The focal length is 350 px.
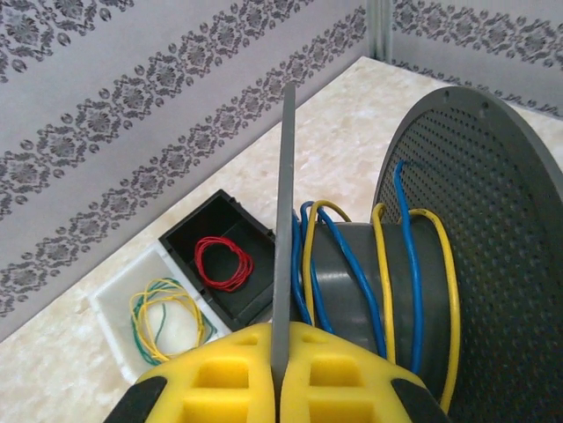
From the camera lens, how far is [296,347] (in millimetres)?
77

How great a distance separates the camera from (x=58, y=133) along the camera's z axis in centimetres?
46.6

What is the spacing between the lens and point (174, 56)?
1.686 feet

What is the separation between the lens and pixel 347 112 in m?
0.68

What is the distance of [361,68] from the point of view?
747 mm

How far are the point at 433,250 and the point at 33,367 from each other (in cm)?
61.7

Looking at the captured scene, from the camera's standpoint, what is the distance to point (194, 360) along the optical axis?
0.232 ft

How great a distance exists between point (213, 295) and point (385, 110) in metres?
0.46

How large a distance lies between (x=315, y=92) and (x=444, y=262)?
2.202 feet

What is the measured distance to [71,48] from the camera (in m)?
0.43

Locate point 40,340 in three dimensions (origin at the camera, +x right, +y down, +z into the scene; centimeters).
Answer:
(-37.7, 20.1, 54.7)

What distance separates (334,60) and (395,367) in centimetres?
75.7

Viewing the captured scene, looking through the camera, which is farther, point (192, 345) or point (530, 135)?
point (192, 345)

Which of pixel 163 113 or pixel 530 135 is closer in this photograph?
pixel 530 135

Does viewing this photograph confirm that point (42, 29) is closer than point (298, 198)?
Yes

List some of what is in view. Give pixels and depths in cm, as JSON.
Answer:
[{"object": "white tray", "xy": [106, 308], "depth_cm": 46.8}, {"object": "black tray", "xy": [189, 231], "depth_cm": 52.1}]

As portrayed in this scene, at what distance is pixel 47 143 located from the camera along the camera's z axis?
0.46 metres

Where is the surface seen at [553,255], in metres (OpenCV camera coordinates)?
(0.068, 0.010, 0.084)
